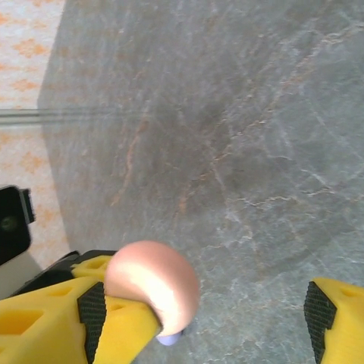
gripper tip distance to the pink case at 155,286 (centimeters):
5
